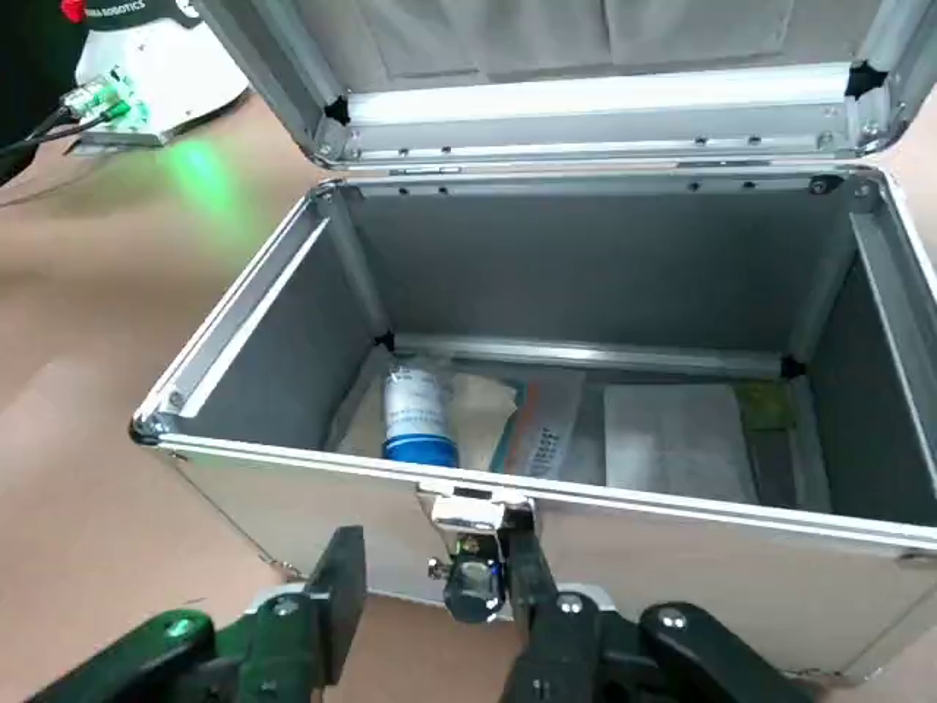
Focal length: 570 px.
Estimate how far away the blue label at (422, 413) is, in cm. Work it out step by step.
Physical span ≈ 3.1 cm
Edges: (384, 413), (448, 413)
Span in the image = 448 − 384 = 64 px
Depth = focal length × physical span ÷ span in the image = 570 × 3.1 ÷ 64 = 27.6 cm
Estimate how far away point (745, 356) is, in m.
0.30
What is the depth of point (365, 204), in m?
0.28
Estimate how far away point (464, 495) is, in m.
0.15
